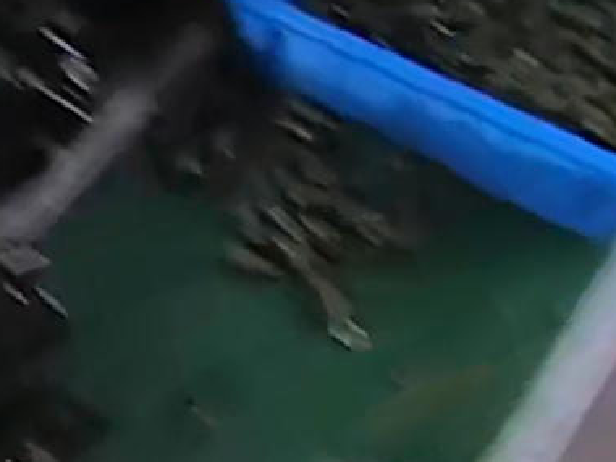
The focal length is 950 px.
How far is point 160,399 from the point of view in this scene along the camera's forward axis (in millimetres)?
452

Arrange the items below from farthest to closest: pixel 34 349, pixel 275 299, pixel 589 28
pixel 589 28 > pixel 275 299 > pixel 34 349

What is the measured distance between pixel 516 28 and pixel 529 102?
53mm

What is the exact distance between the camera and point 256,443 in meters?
0.443

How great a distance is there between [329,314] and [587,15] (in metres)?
0.216

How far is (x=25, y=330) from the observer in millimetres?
419

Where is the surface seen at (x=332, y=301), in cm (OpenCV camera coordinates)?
(1.2, 3.4, 46.5)

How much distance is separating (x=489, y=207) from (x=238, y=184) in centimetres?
12.8

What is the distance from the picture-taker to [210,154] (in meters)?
0.499

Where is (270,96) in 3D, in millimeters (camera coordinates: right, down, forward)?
(-20, -73, 511)

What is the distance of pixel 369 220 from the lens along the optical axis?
1.593 ft

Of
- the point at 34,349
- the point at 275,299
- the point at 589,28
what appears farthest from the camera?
the point at 589,28

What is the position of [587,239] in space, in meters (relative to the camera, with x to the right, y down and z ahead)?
(0.134, 0.004, 0.462)

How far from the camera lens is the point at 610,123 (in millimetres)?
460

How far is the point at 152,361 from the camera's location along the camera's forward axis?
461 millimetres

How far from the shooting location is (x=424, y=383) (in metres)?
0.453

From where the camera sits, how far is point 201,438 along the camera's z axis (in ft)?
1.458

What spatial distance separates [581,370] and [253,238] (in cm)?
16.9

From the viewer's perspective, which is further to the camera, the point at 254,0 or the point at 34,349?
the point at 254,0

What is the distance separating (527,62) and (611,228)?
10.2cm

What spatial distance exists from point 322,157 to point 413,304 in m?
0.093

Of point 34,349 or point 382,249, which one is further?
point 382,249
